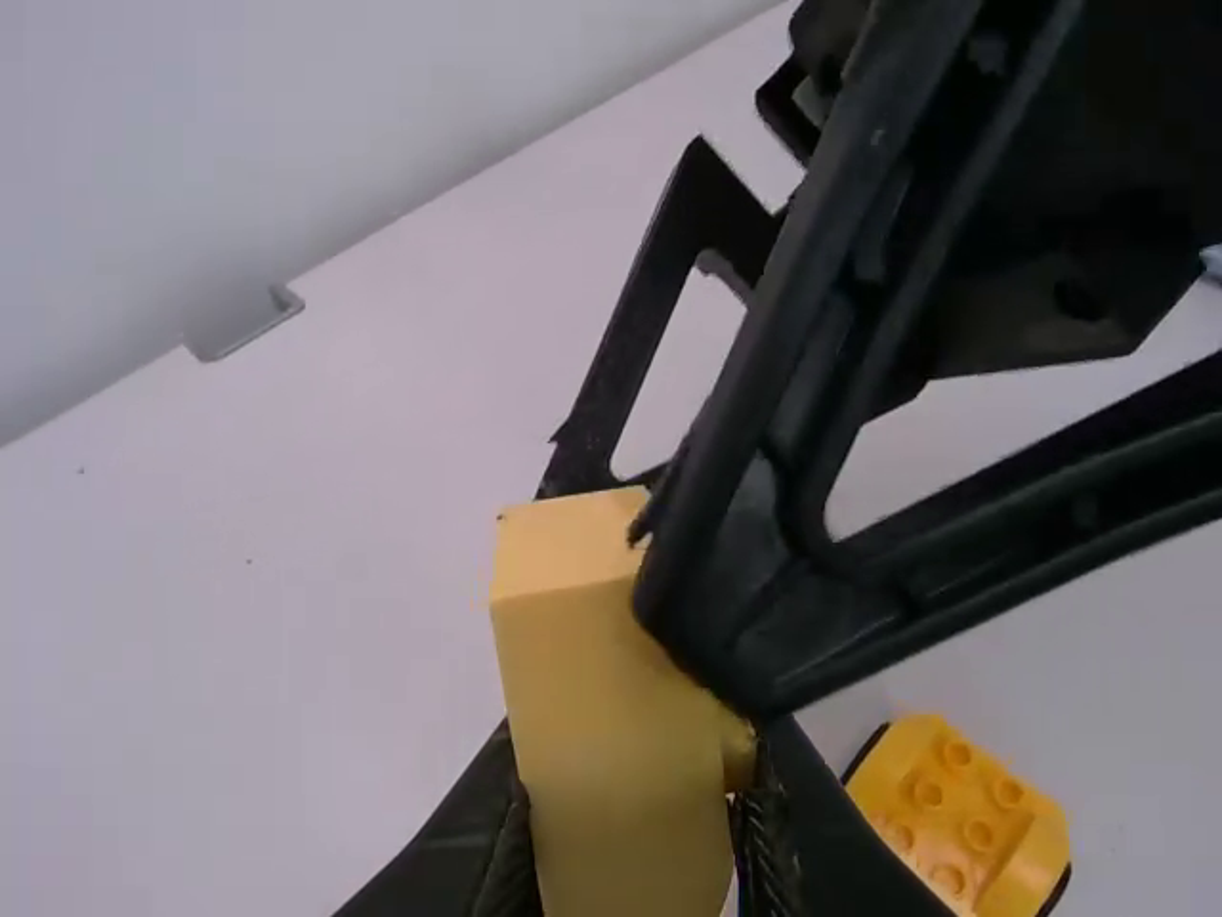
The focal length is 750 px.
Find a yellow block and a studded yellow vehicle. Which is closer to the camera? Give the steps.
Yellow block: at (613, 725), depth: about 6.4 cm
Studded yellow vehicle: at (957, 822), depth: about 21.6 cm
Comparison: 6.4 < 21.6
Closer: yellow block
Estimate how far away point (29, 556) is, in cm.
33.6
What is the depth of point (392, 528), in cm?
32.9
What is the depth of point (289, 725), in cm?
27.5
